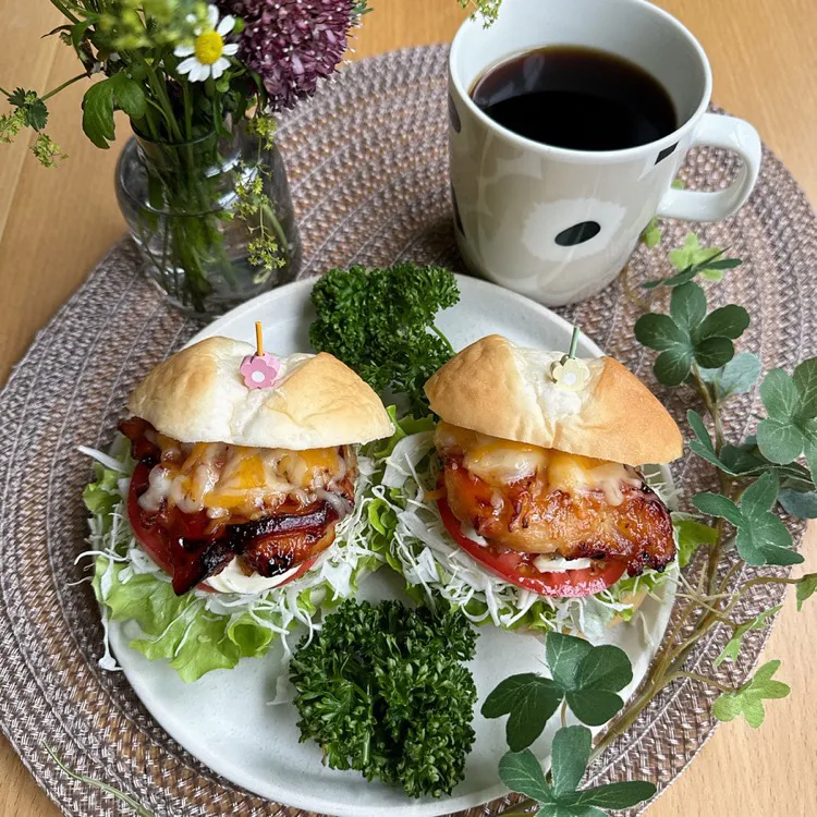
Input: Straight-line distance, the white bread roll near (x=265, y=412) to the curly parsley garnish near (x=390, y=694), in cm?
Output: 10.1
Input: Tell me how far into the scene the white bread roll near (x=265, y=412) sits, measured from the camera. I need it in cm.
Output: 38.9
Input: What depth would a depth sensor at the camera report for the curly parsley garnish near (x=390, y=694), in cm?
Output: 38.5
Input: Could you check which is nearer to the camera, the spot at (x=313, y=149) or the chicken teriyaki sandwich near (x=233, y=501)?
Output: chicken teriyaki sandwich near (x=233, y=501)
